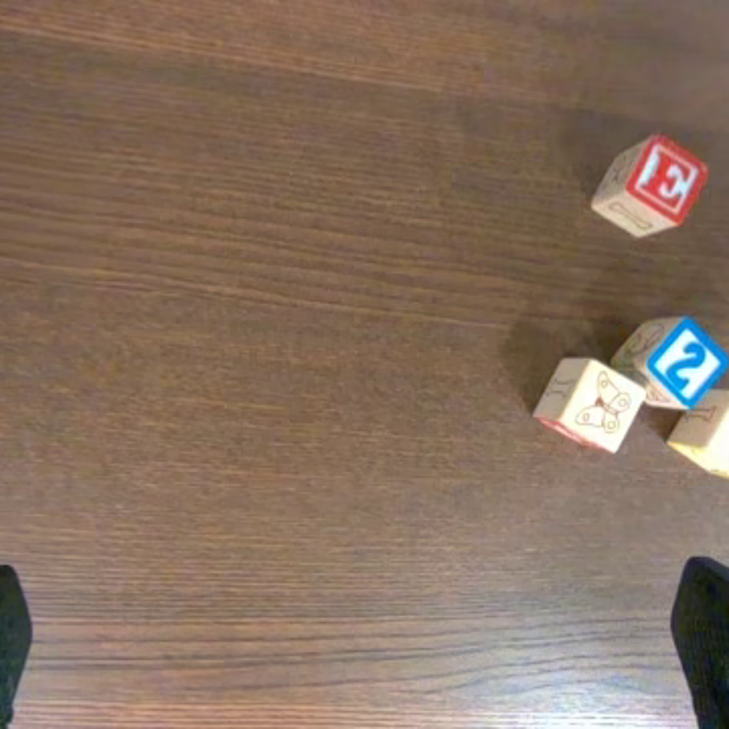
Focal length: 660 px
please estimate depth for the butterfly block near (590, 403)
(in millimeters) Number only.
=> 276
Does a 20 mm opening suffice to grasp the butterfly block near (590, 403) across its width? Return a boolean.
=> False
